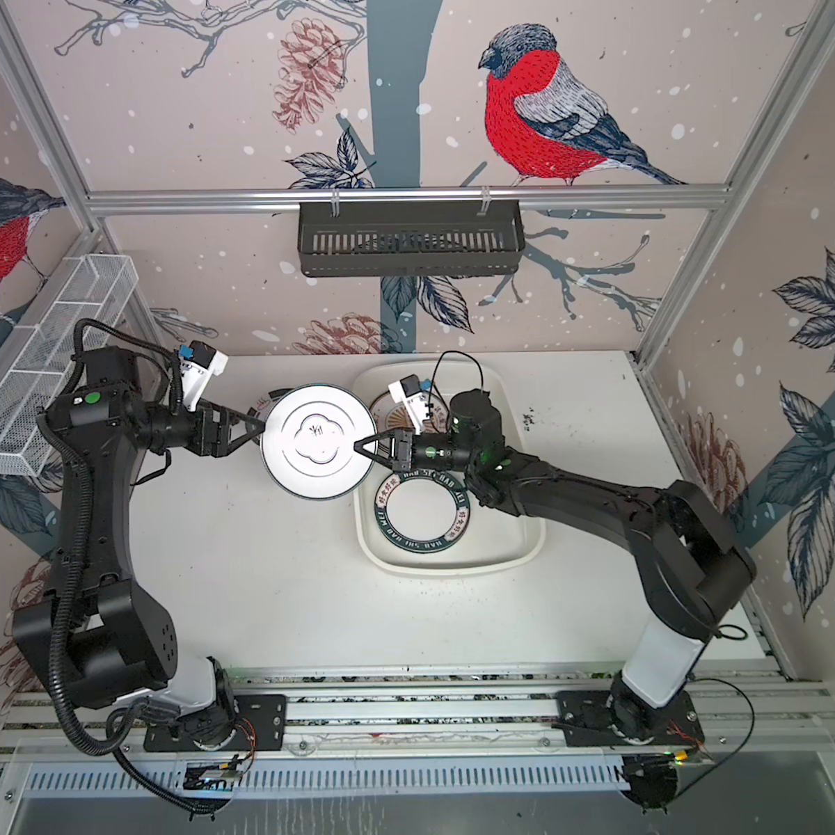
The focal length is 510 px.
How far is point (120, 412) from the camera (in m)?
0.537
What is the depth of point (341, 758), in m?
0.723
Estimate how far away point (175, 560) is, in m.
0.919
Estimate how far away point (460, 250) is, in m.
1.068
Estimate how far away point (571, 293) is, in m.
1.147
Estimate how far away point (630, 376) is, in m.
1.204
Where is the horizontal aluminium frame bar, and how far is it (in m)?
(101, 200), 0.941 m
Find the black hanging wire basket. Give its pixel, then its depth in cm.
(335, 242), 95.5 cm
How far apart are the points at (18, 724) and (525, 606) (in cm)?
80.7
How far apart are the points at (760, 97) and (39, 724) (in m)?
1.502
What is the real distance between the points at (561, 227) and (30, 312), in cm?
97.5
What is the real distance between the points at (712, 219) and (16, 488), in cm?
132.1
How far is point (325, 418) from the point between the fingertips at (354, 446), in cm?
6.4
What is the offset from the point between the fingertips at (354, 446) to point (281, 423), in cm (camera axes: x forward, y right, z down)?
-1.9, -11.2, -3.7
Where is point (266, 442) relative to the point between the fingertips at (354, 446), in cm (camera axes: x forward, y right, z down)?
-3.5, -13.1, -0.8
